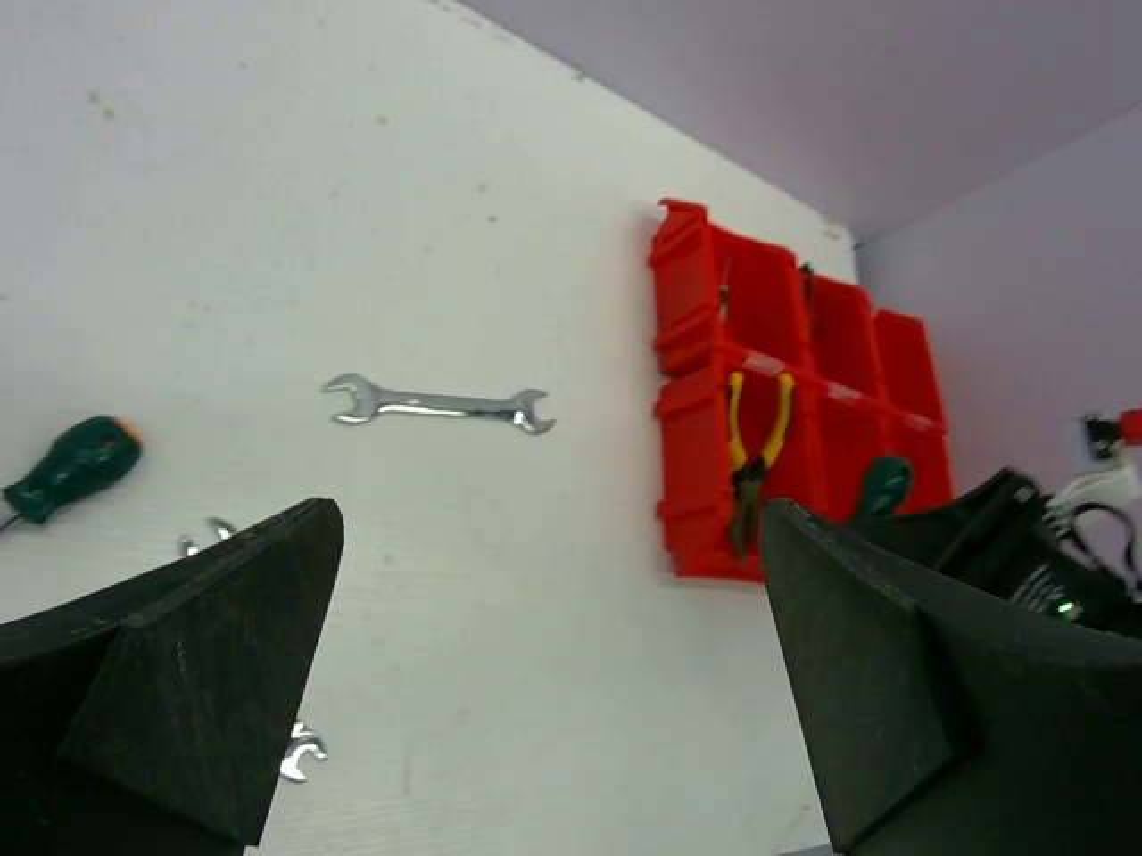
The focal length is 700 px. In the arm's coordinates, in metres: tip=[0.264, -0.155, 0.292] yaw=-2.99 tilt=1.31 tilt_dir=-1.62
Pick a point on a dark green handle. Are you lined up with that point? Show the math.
Dark green handle: pixel (93, 453)
Going straight down, the gripper lands at: (242, 626)
Offset right in the image ≈ -0.084 m
Offset up in the image ≈ 0.074 m
Image right, in the arm's axes = (cos(yaw), sin(yaw)) = (cos(-2.99), sin(-2.99)) = (-0.989, -0.151)
Image up, in the arm's axes = (-sin(yaw), cos(yaw)) = (0.151, -0.989)
Move = offset right × image right + offset up × image up = -0.084 × (-0.989, -0.151) + 0.074 × (0.151, -0.989) = (0.094, -0.061) m
Goal = tip + move = (0.264, -0.155) + (0.094, -0.061) = (0.358, -0.216) m
Distance to move = √(0.094² + (-0.061)²) = 0.112 m
Lined up (within 0.02 m)? 0.112 ≥ 0.02, so no
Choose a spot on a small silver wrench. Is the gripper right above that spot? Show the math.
Small silver wrench: pixel (375, 400)
Going straight down, the gripper lands at: (242, 626)
Offset right in the image ≈ 0.060 m
Offset up in the image ≈ 0.147 m
Image right, in the arm's axes = (cos(yaw), sin(yaw)) = (cos(-2.99), sin(-2.99)) = (-0.989, -0.151)
Image up, in the arm's axes = (-sin(yaw), cos(yaw)) = (0.151, -0.989)
Move = offset right × image right + offset up × image up = 0.060 × (-0.989, -0.151) + 0.147 × (0.151, -0.989) = (-0.037, -0.154) m
Goal = tip + move = (0.264, -0.155) + (-0.037, -0.154) = (0.227, -0.309) m
Distance to move = √((-0.037)² + (-0.154)²) = 0.158 m
Lined up (within 0.02 m)? 0.158 ≥ 0.02, so no
